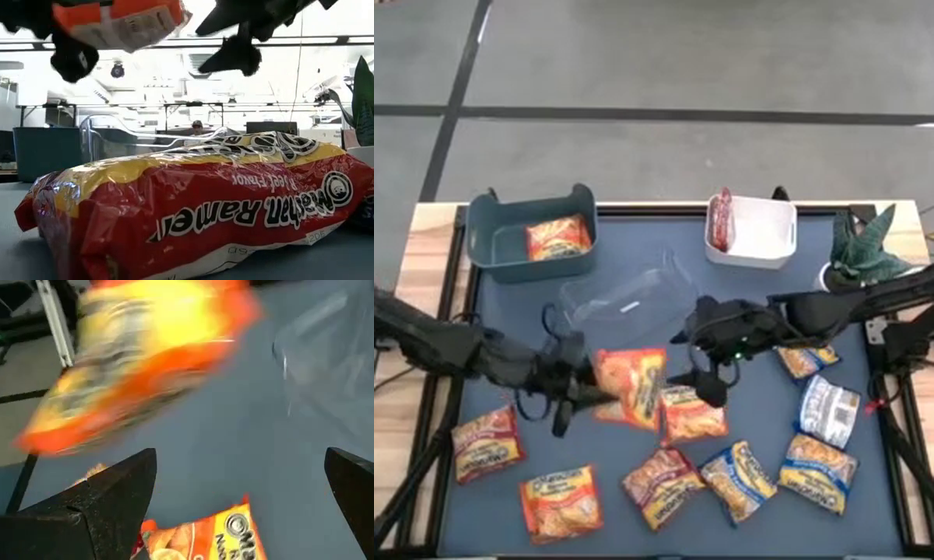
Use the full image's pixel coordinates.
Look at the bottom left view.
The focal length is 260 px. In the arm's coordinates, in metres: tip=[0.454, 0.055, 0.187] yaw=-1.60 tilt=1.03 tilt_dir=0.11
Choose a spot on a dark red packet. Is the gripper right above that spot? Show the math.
Dark red packet: at (208, 541)
Going straight down, the gripper lands at: (274, 544)
Offset right in the picture ≈ -0.058 m
Offset up in the picture ≈ -0.001 m
Picture right, in the arm's axes = (cos(yaw), sin(yaw)) = (cos(-1.60), sin(-1.60)) = (-0.029, -1.000)
Picture up, in the arm's axes = (-sin(yaw), cos(yaw)) = (1.000, -0.029)
Move = offset right × picture right + offset up × picture up = -0.058 × (-0.029, -1.000) + (-0.001) × (1.000, -0.029) = (0.001, 0.058) m
Goal = tip + move = (0.454, 0.055) + (0.001, 0.058) = (0.455, 0.113) m
Length of the move = √(0.001² + 0.058²) = 0.058 m
Lined up (within 0.02 m)? 0.058 ≥ 0.02, so no
